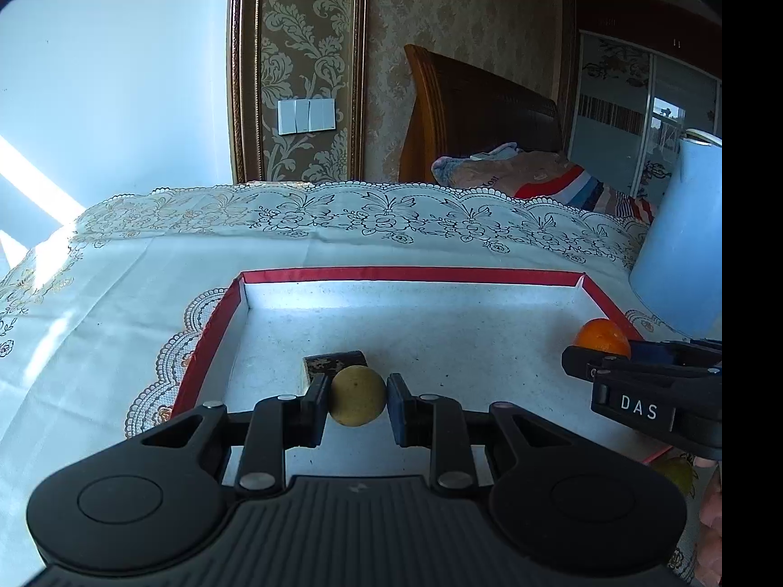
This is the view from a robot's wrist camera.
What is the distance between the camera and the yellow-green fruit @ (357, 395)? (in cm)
About 13.7 cm.
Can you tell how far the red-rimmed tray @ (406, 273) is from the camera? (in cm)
About 26.6 cm.
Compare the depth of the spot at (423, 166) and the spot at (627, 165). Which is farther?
The spot at (627, 165).
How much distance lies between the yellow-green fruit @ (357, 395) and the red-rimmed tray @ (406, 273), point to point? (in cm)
About 14.8 cm.
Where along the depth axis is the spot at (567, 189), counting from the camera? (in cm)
About 122.7 cm.
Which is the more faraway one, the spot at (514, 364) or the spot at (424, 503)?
The spot at (514, 364).
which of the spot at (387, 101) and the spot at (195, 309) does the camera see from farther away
The spot at (387, 101).
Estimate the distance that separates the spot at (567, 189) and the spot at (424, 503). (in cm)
About 158.4 cm.
